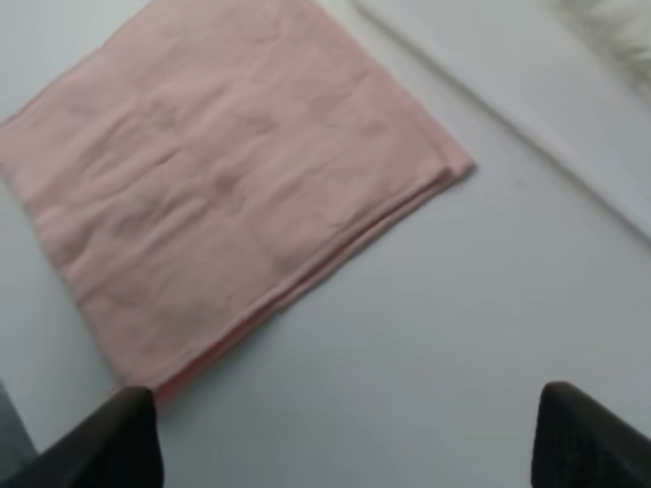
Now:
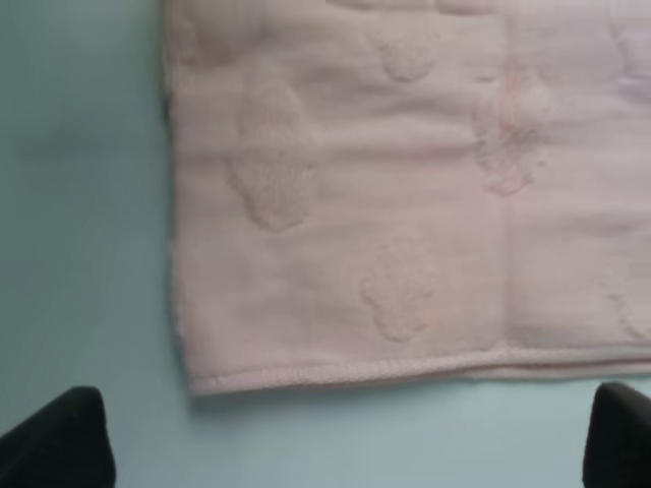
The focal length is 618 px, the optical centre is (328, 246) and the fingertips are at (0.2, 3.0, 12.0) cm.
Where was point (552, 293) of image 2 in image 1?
[287, 234]
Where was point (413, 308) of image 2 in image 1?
[222, 289]
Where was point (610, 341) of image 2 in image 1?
[329, 237]
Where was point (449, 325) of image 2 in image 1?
[247, 286]
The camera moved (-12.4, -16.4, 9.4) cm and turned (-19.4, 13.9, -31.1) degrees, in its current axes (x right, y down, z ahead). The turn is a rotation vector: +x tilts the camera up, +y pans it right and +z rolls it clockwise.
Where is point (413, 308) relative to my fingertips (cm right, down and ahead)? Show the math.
In image 1: (222, 289)
Lens distortion: small
Corrected for the turn = (222, 289) rotated by (19.4, -13.9, 31.1) degrees = (106, -34)
Shift in y = -34 - 308 = -342 px
Pixels from centre = -34 - 246 = -280 px
Depth = (focal length · move down - pixels from centre · move ahead) / shift = (618 · (-16.4) - (-280) · 9.4) / (-342) = (-10135.2 - (-2632)) / (-342) = -7503.2 / (-342) = 21.9 cm
Right of the camera = (x - centre x) · depth / focal length = (413 - 328) · 21.9 / 618 = 3.0 cm
Down from the camera = (y - centre y) · depth / focal length = (308 - 246) · 21.9 / 618 = 2.2 cm
From the fingertips = (right, down, depth) - fingertips = (3.0, 2.2, 21.9) - (0.2, 3.0, 12.0) = (2.8, -0.8, 9.9) cm
Would the fingertips close on that exact spot? no
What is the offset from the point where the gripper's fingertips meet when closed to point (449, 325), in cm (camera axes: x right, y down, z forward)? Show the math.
In image 1: (247, 286)
Lens distortion: small
Corrected for the turn = (247, 286) rotated by (19.4, -13.9, 31.1) degrees = (134, -21)
Shift in y = -21 - 325 = -346 px
Pixels from centre = -21 - 246 = -267 px
Depth = (focal length · move down - pixels from centre · move ahead) / shift = (618 · (-16.4) - (-267) · 9.4) / (-346) = (-10135.2 - (-2509.8)) / (-346) = -7625.4 / (-346) = 22.0 cm
Right of the camera = (x - centre x) · depth / focal length = (449 - 328) · 22.0 / 618 = 4.3 cm
Down from the camera = (y - centre y) · depth / focal length = (325 - 246) · 22.0 / 618 = 2.8 cm
From the fingertips = (right, down, depth) - fingertips = (4.3, 2.8, 22.0) - (0.2, 3.0, 12.0) = (4.1, -0.2, 10.0) cm
Would the fingertips close on that exact spot? no
